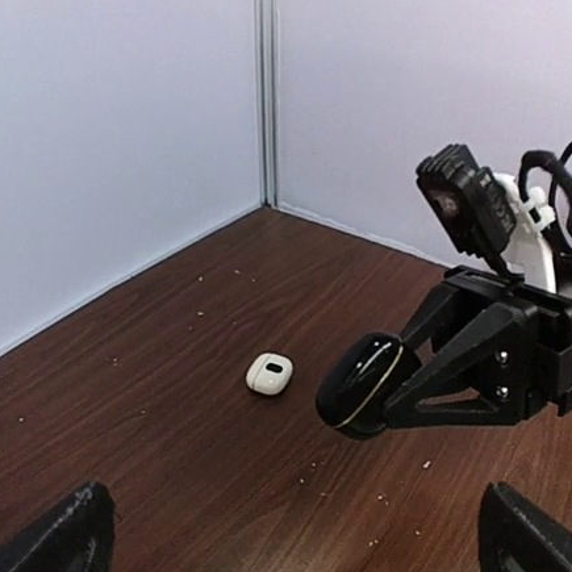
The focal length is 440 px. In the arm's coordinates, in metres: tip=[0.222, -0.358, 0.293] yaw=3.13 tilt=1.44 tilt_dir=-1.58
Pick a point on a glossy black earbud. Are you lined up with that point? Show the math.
Glossy black earbud: pixel (372, 370)
Going straight down, the gripper lands: below the image
Gap right in the image ≈ 0.036 m
Gap up in the image ≈ 0.097 m
Image right, in the arm's axes = (cos(yaw), sin(yaw)) = (cos(3.13), sin(3.13)) = (-1.000, 0.012)
Image up, in the arm's axes = (-sin(yaw), cos(yaw)) = (-0.012, -1.000)
Move = gap right * image right + gap up * image up = 0.036 * (-1.000, 0.012) + 0.097 * (-0.012, -1.000) = (-0.037, -0.097) m
Goal = tip + move = (0.222, -0.358) + (-0.037, -0.097) = (0.185, -0.455) m
Length of the move = sqrt((-0.037)^2 + (-0.097)^2) = 0.104 m
Lined up (within 0.02 m)? 0.104 >= 0.02, so no
